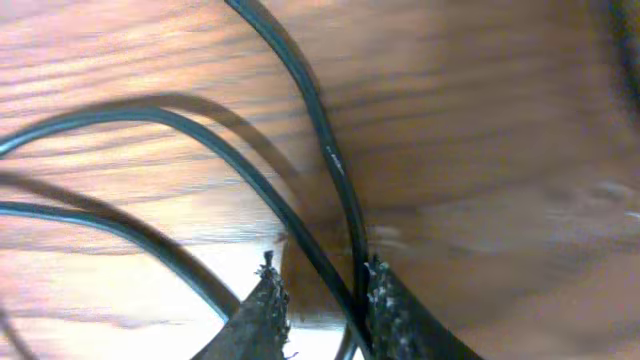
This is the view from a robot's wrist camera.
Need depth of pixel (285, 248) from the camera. Around 4.0 inches.
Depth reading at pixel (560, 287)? Around 3.6 inches.
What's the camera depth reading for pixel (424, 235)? Around 3.8 inches.
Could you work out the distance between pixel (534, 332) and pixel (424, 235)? Around 1.7 inches.
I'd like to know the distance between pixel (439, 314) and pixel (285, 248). Around 2.0 inches.
